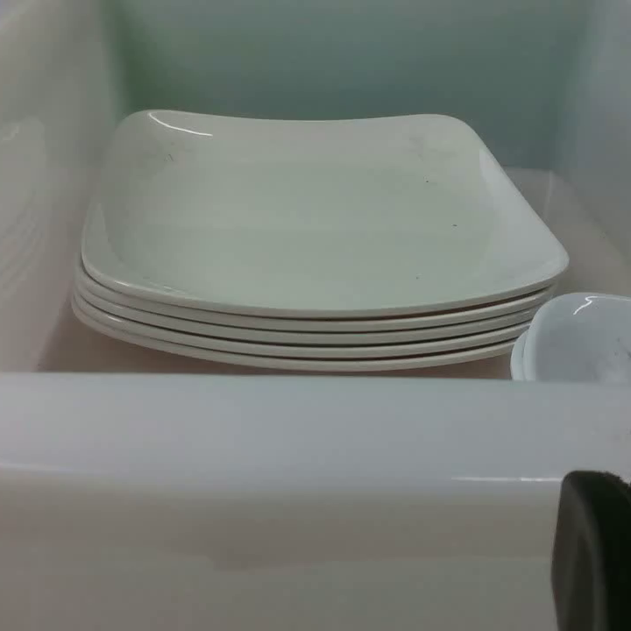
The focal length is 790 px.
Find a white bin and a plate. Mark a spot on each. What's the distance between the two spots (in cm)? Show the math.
White bin: pixel (3, 498), depth ≈ 14.6 cm
Plate: pixel (265, 217), depth ≈ 44.6 cm
Gap across the image ≈ 9.6 cm
Depth gap = 44.6 − 14.6 = 30.0 cm
Total distance = √(gap across the image² + depth gap²) = √(9.6² + 30.0²) = 31.5 cm
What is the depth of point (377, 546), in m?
0.150
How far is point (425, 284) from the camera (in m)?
0.377
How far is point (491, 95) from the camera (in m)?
0.596
